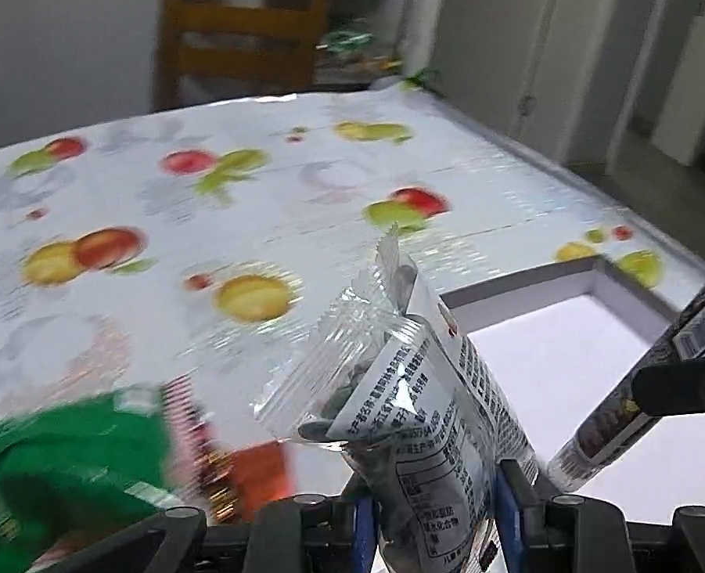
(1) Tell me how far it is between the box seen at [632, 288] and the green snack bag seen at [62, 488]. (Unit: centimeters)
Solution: 39.9
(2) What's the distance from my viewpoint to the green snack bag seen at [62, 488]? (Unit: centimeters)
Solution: 19.6
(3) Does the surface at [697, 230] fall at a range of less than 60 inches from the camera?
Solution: no
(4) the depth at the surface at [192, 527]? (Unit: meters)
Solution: 0.091
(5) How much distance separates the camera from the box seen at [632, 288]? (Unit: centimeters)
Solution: 41.1
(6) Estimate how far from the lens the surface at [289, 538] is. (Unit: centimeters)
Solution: 8.8
